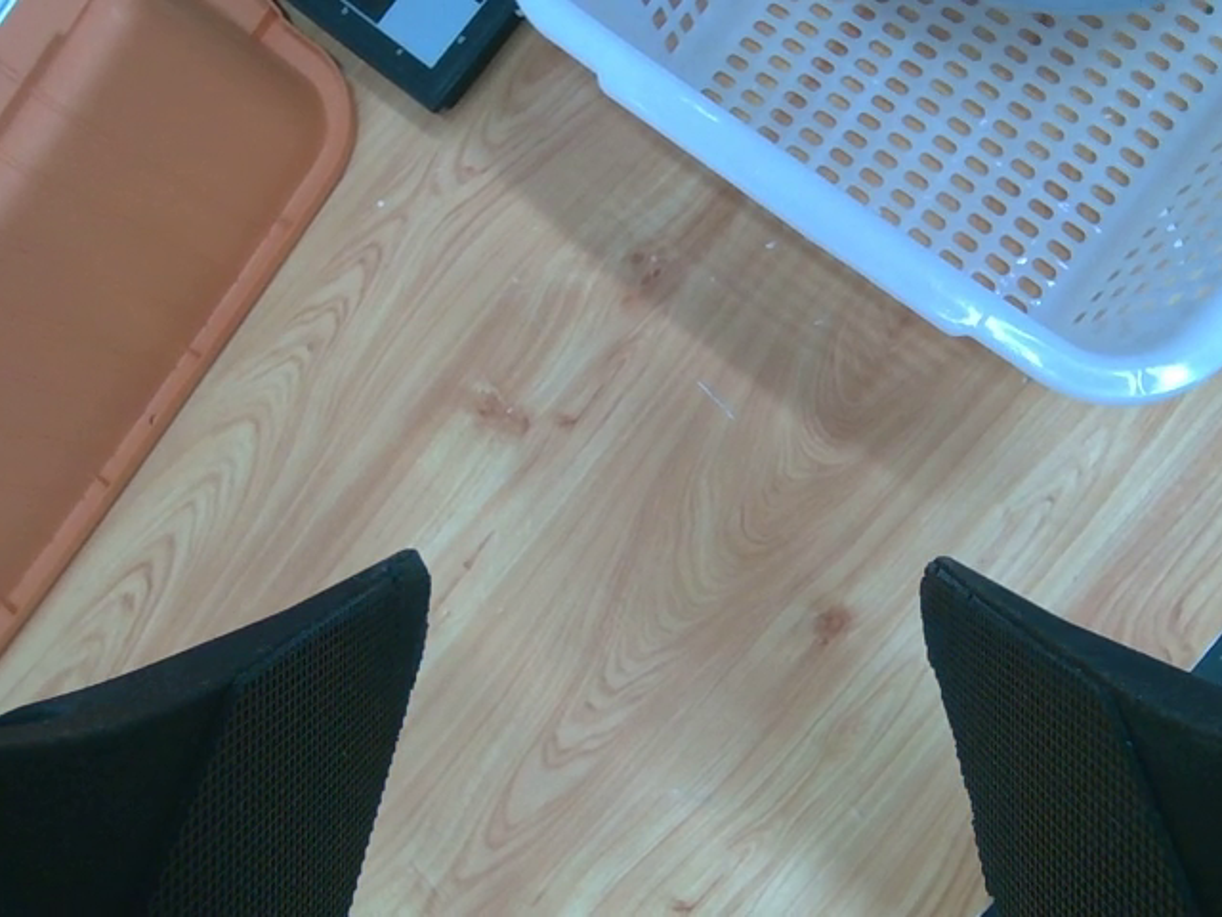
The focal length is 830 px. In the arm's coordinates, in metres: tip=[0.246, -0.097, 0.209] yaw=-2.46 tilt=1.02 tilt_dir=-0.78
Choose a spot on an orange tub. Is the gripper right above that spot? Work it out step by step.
Orange tub: at (102, 142)
Going straight down, the gripper lands at: (759, 575)
Gap right in the image ≈ -0.243 m
Gap up in the image ≈ 0.160 m
Image right, in the arm's axes = (cos(yaw), sin(yaw)) = (cos(-2.46), sin(-2.46)) = (-0.777, -0.630)
Image up, in the arm's axes = (-sin(yaw), cos(yaw)) = (0.630, -0.777)
Move = gap right · image right + gap up · image up = -0.243 · (-0.777, -0.630) + 0.160 · (0.630, -0.777) = (0.290, 0.029) m
Goal = tip + move = (0.246, -0.097) + (0.290, 0.029) = (0.536, -0.068) m
Length of the move = √(0.290² + 0.029²) = 0.291 m
Lined up (within 0.02 m)? 0.291 ≥ 0.02, so no
